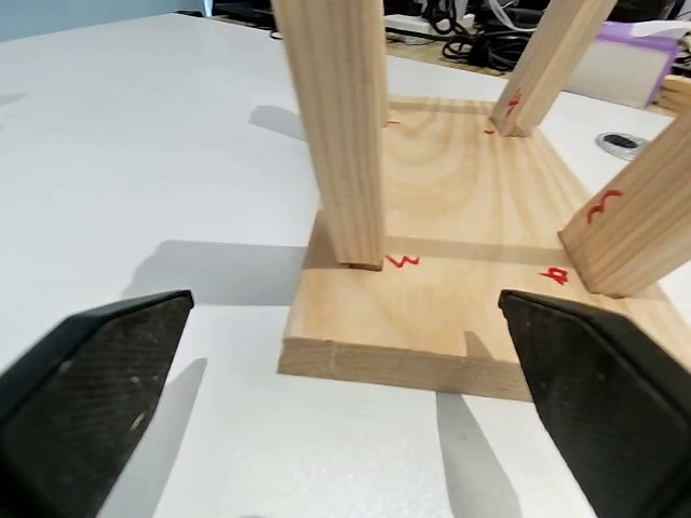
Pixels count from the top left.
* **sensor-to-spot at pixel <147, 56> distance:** 39.8 centimetres
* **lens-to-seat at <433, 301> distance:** 11.9 centimetres
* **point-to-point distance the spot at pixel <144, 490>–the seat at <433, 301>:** 10.7 centimetres
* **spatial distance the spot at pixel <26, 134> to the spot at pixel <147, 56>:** 22.3 centimetres
